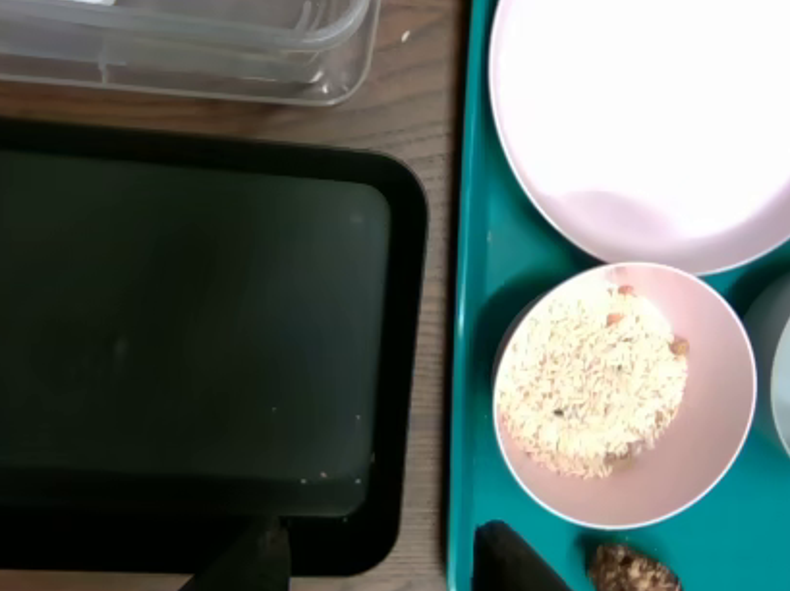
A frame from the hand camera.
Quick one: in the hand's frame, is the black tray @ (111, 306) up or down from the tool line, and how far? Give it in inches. It's 1.9 inches down.
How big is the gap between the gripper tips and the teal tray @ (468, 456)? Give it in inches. Approximately 8.9 inches.
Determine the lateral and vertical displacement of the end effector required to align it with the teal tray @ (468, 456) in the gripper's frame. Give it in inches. You'd move 1.7 inches right and 5.0 inches down.
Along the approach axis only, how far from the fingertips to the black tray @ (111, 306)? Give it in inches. About 7.6 inches.
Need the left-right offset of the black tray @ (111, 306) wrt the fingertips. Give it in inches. My estimate is 4.9 inches left.
